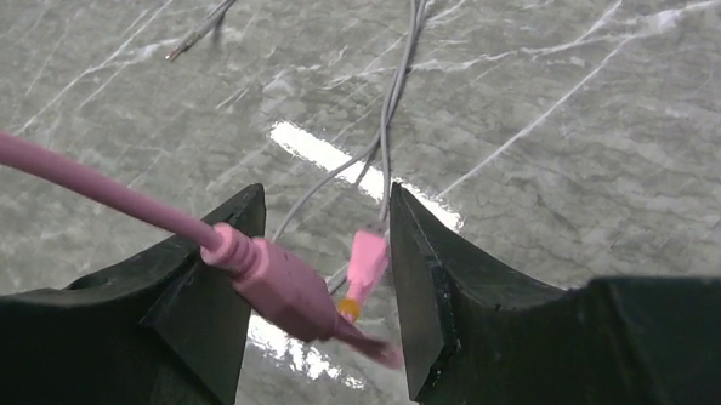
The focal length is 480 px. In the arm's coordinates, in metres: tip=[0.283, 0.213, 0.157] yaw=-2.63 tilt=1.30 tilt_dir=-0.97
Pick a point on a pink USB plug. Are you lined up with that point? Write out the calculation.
Pink USB plug: at (369, 261)
Where the gripper would land, going straight down: (419, 265)
Gap right in the image ≈ -0.022 m
Gap up in the image ≈ 0.000 m
Image right, in the arm's axes = (cos(yaw), sin(yaw)) = (cos(-2.63), sin(-2.63)) = (-0.872, -0.490)
Image up, in the arm's axes = (-sin(yaw), cos(yaw)) = (0.490, -0.872)
Move = gap right · image right + gap up · image up = -0.022 · (-0.872, -0.490) + 0.000 · (0.490, -0.872) = (0.019, 0.011) m
Target = tip + move = (0.283, 0.213) + (0.019, 0.011) = (0.302, 0.224) m
Distance to move = √(0.019² + 0.011²) = 0.022 m
Lined up (within 0.02 m)? 0.022 ≥ 0.02, so no
